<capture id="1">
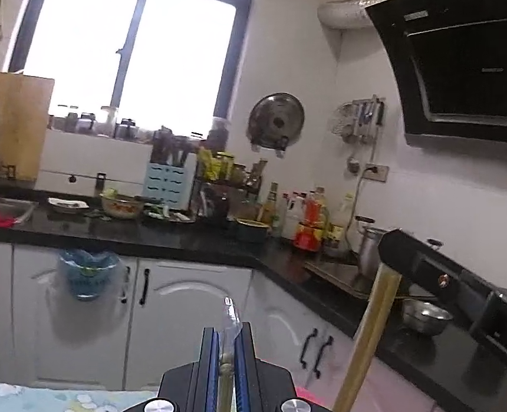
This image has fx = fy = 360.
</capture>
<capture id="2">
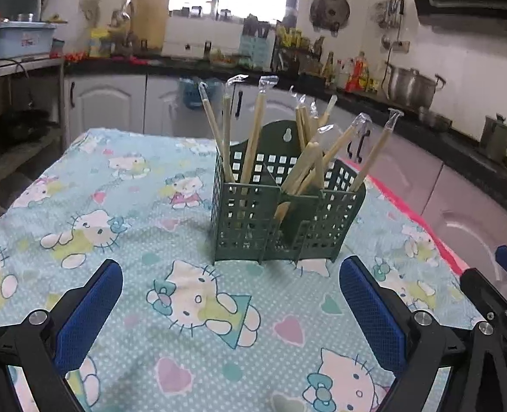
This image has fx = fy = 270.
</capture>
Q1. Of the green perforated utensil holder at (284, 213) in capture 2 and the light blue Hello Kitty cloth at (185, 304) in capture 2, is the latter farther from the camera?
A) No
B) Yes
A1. A)

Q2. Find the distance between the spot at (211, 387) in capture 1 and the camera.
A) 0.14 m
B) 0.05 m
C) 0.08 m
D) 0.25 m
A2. C)

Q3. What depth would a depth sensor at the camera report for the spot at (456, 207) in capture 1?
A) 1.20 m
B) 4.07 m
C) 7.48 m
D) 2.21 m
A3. A)

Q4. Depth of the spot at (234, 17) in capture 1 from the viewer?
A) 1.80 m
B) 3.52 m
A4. A)

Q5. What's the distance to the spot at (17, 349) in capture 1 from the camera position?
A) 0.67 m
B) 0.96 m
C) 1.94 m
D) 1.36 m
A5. B)

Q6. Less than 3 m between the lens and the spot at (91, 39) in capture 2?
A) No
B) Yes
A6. B)

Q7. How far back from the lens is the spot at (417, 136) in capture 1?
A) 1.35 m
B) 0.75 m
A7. A)

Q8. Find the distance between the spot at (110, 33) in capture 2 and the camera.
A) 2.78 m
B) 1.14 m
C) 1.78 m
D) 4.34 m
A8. B)

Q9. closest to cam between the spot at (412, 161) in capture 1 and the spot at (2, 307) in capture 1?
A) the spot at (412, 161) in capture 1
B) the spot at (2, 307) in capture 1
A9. B)

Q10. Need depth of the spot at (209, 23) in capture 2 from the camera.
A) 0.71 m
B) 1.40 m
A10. B)

